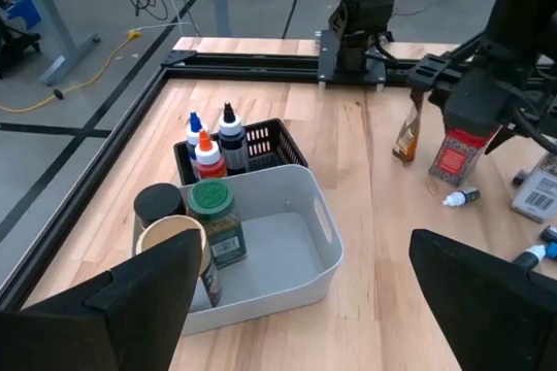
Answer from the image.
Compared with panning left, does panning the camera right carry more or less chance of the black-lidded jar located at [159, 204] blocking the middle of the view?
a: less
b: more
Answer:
a: less
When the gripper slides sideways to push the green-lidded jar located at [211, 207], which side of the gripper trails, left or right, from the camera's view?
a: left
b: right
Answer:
b: right
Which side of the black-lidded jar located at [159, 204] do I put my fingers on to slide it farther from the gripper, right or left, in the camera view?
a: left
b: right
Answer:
b: right
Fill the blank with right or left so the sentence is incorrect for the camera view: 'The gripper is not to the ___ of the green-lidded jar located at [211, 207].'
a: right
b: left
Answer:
a: right
